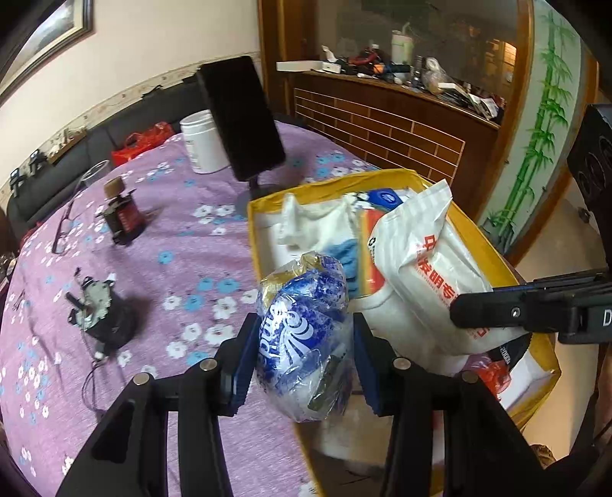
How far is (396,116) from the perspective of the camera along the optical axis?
72.2 cm

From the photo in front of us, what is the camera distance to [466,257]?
108 mm

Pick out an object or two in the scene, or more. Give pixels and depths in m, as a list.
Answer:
- white jar [203, 142]: 0.333 m
- purple floral cloth [172, 268]: 0.248 m
- wooden cabinet [401, 126]: 0.736 m
- stand [241, 118]: 0.232 m
- yellow box [264, 200]: 0.255 m
- blue-and-white plastic bag [306, 328]: 0.097 m

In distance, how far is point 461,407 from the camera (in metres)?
0.050

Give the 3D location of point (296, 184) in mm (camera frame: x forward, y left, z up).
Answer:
(346, 14, 111)

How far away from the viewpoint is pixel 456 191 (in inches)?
28.94

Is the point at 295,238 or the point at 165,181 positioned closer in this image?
the point at 295,238

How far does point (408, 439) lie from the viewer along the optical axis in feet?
0.141

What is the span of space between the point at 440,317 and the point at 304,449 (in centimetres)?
11.4

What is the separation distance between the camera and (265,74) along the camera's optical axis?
1.218m

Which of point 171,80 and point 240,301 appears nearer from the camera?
point 240,301

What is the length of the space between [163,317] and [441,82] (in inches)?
38.28

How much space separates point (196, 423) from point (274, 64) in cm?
172.8

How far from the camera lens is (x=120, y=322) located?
17.4cm

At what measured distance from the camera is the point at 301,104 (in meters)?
1.118

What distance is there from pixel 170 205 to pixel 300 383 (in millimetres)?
346

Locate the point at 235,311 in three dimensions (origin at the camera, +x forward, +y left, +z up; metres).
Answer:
(0.214, 0.066, -0.052)

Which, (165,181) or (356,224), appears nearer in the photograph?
(356,224)
